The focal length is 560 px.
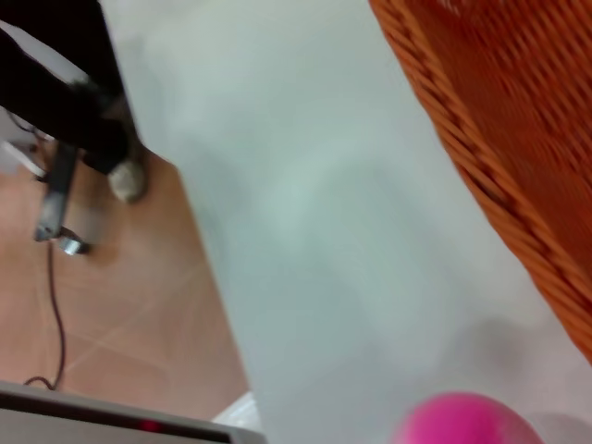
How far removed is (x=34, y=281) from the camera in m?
2.053

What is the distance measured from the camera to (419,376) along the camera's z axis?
0.287 metres

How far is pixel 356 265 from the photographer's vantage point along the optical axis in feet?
1.074

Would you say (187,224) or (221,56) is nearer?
(221,56)

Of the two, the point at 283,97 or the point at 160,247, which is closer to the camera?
the point at 283,97

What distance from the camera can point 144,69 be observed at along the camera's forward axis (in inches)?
20.28

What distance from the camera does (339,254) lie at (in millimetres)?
336

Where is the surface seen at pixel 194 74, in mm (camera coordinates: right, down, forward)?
(-90, -125, 473)

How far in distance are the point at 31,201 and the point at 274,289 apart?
2171 millimetres

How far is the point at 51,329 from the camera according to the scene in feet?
6.274

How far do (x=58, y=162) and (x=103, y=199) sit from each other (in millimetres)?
209

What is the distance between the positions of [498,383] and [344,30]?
0.258 metres

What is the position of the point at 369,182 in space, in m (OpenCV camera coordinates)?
(0.041, -0.025, 0.341)

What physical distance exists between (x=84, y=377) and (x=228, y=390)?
1.930 feet

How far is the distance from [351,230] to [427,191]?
0.168 feet

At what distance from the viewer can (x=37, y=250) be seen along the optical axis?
2.111 m

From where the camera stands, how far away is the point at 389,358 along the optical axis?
0.299 meters

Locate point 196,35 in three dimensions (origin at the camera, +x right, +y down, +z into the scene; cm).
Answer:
(-9.2, -16.4, 49.3)

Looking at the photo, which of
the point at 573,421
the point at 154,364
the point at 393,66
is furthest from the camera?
the point at 154,364

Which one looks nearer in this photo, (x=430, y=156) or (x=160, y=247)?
(x=430, y=156)

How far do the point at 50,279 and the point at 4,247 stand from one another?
36.5 centimetres

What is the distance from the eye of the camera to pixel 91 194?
205.5 centimetres

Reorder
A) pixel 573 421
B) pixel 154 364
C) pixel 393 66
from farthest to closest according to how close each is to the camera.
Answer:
pixel 154 364 > pixel 393 66 > pixel 573 421
